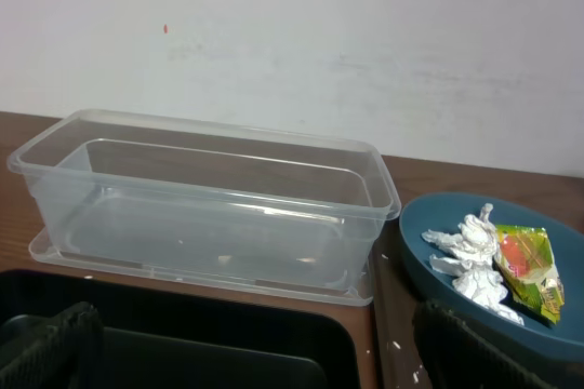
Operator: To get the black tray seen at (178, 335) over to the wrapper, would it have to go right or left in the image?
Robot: right
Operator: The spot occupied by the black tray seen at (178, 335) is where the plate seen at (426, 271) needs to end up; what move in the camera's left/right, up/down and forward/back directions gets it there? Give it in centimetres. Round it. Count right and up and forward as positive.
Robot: -20, -4, -3
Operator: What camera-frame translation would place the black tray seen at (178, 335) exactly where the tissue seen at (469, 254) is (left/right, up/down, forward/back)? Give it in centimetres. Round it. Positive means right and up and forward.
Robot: +28, +5, +9
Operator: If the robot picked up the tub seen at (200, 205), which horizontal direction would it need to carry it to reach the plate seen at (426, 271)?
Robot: right
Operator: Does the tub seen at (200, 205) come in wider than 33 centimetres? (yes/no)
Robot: No
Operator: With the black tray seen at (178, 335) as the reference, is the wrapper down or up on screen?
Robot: up
